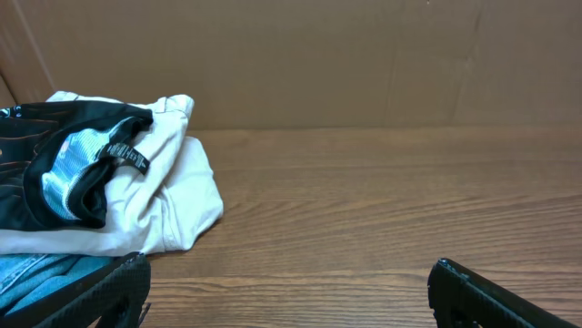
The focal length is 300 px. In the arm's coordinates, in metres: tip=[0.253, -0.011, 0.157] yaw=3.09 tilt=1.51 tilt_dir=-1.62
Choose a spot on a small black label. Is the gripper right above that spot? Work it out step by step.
Small black label: pixel (122, 150)
Going straight down, the gripper lands: below the picture
Gap right in the picture ≈ -0.181 m
Gap up in the picture ≈ 0.214 m
Picture right, in the arm's axes = (cos(yaw), sin(yaw)) = (cos(3.09), sin(3.09)) = (-0.999, 0.052)
Picture up, in the arm's axes = (-sin(yaw), cos(yaw)) = (-0.052, -0.999)
Move = gap right * picture right + gap up * picture up = -0.181 * (-0.999, 0.052) + 0.214 * (-0.052, -0.999) = (0.170, -0.223) m
Goal = tip + move = (0.253, -0.011) + (0.170, -0.223) = (0.423, -0.234) m
Distance to move = sqrt(0.170^2 + (-0.223)^2) = 0.280 m
Lined up (within 0.02 m)? 0.280 >= 0.02, so no
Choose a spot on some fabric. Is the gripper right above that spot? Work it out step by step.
Fabric: pixel (39, 126)
Going straight down, the gripper lands: below the picture
Gap right in the picture ≈ -0.284 m
Gap up in the picture ≈ 0.240 m
Picture right, in the arm's axes = (cos(yaw), sin(yaw)) = (cos(3.09), sin(3.09)) = (-0.999, 0.052)
Picture up, in the arm's axes = (-sin(yaw), cos(yaw)) = (-0.052, -0.999)
Move = gap right * picture right + gap up * picture up = -0.284 * (-0.999, 0.052) + 0.240 * (-0.052, -0.999) = (0.271, -0.255) m
Goal = tip + move = (0.253, -0.011) + (0.271, -0.255) = (0.524, -0.266) m
Distance to move = sqrt(0.271^2 + (-0.255)^2) = 0.372 m
Lined up (within 0.02 m)? 0.372 >= 0.02, so no
